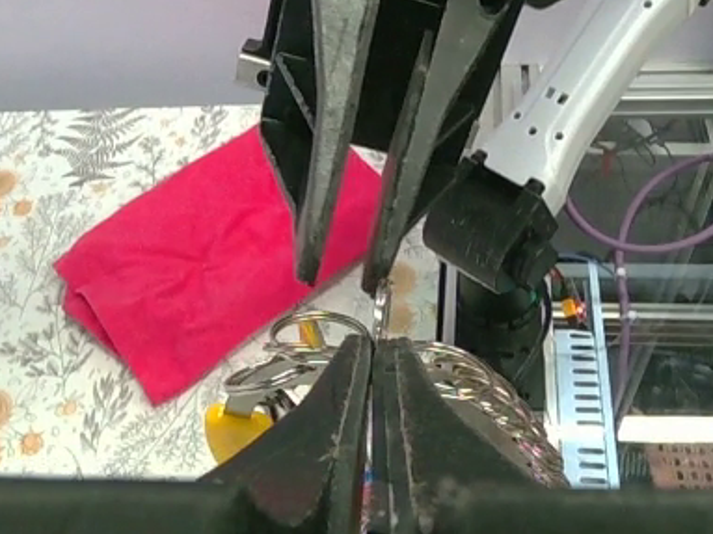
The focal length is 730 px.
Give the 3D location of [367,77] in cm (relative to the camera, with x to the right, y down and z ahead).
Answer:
(0.3, -5.6, 21.1)

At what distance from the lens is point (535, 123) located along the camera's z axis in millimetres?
487

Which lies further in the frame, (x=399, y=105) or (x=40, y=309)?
(x=40, y=309)

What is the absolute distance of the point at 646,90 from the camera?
73.7 centimetres

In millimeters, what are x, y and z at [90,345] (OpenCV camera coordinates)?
(-230, 68, 637)

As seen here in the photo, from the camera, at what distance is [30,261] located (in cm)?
70.6

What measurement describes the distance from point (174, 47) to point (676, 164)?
0.55 metres

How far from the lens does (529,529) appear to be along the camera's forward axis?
32 millimetres

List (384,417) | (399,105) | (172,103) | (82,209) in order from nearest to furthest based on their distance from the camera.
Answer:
1. (384,417)
2. (399,105)
3. (82,209)
4. (172,103)

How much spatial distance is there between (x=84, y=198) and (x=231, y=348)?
0.868ft

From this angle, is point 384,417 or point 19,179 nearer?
point 384,417

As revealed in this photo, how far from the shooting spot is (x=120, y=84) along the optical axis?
2.845ft

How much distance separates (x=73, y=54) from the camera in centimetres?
83.9

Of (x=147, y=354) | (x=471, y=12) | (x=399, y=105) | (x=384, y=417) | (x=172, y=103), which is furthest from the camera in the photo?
(x=172, y=103)

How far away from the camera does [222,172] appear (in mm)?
723

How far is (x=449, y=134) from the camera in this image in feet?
0.67

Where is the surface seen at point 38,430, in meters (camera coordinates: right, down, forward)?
(-0.256, 0.132, 0.592)

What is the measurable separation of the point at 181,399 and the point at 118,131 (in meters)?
0.36

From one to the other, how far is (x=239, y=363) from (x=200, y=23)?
1.305 feet

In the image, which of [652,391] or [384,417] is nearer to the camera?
[384,417]

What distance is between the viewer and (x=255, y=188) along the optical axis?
705 millimetres

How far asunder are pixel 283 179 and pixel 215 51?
66.7cm
